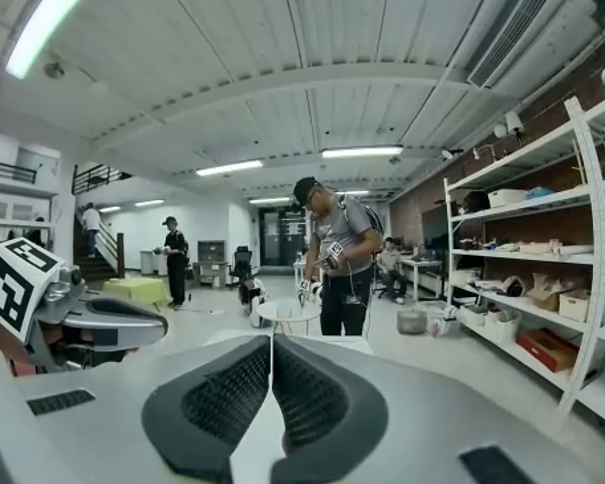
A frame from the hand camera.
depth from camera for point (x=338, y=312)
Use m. 1.57
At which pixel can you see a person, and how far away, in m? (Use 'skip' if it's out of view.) (x=341, y=251), 1.30 meters
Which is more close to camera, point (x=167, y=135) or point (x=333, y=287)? point (x=333, y=287)
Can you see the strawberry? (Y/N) N
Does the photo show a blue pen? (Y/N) N
